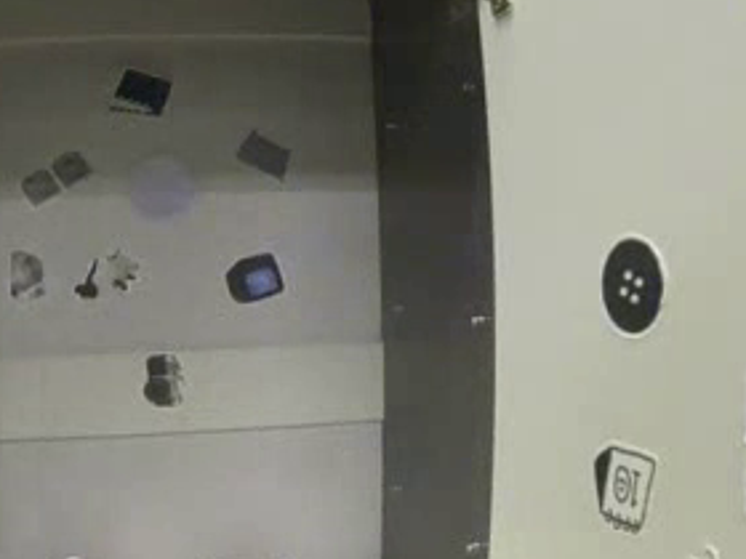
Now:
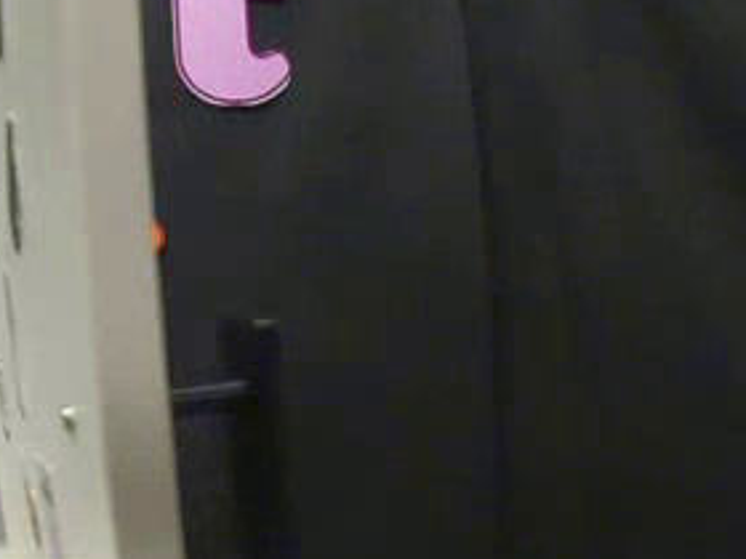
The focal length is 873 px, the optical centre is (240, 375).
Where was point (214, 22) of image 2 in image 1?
hidden
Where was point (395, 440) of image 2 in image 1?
hidden
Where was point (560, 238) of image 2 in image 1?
out of view
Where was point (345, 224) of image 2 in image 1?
hidden
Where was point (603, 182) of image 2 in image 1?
out of view
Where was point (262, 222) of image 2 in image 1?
hidden
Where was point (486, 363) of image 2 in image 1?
out of view
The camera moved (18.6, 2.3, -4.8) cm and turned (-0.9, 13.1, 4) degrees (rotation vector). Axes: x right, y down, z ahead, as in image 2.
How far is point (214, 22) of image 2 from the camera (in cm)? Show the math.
In image 1: hidden, so can't triangulate
Estimated depth ~ 102.1 cm
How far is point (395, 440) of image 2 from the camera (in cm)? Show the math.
In image 1: hidden, so can't triangulate
Estimated depth ~ 116.3 cm
